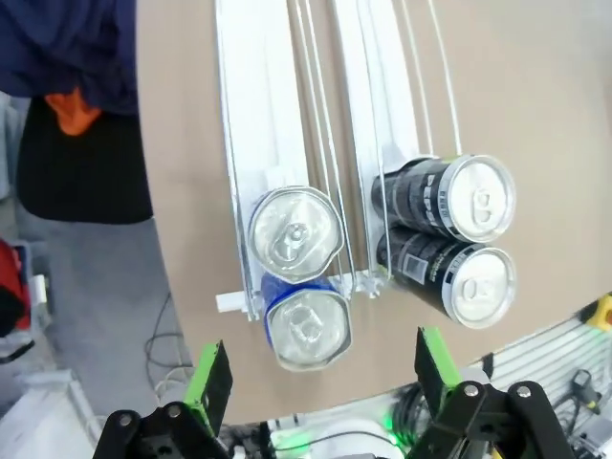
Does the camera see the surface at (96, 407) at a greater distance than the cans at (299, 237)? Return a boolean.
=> True
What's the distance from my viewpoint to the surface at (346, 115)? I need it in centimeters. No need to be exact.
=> 32cm.
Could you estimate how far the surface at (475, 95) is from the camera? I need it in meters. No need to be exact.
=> 0.34m.
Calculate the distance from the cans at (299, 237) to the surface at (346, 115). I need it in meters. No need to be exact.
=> 0.19m.
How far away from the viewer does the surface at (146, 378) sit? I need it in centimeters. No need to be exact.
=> 122cm.
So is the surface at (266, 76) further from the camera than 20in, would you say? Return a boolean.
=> False
